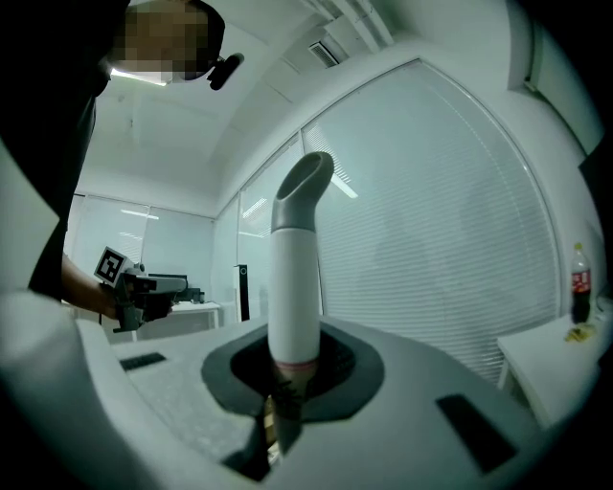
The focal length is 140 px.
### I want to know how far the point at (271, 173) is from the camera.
~1.33 m

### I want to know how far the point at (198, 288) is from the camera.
~2.10 m

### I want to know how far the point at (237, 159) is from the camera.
~2.13 m

